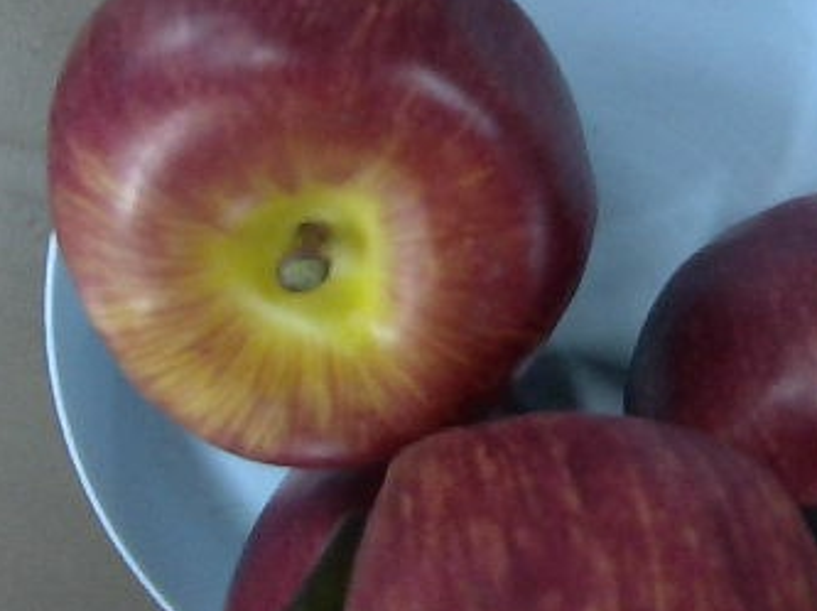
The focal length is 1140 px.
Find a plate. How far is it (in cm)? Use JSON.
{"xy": [756, 50], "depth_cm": 20.2}
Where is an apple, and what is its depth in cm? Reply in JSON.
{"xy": [320, 180], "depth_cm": 14.2}
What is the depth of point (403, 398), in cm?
15.2
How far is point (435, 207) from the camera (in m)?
0.14
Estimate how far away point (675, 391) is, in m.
0.17
